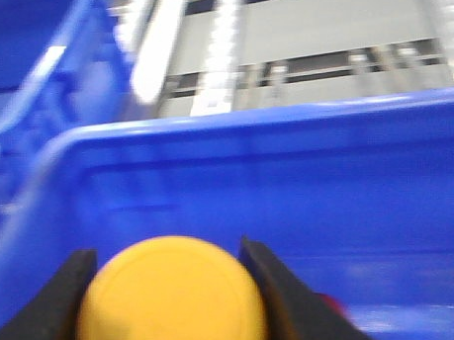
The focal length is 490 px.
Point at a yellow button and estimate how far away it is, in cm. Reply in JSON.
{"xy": [173, 318], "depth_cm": 9.5}
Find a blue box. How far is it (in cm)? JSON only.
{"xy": [15, 65], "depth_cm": 74.8}
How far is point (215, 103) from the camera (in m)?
0.619
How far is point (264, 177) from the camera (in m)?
0.356
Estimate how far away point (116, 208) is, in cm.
40.8
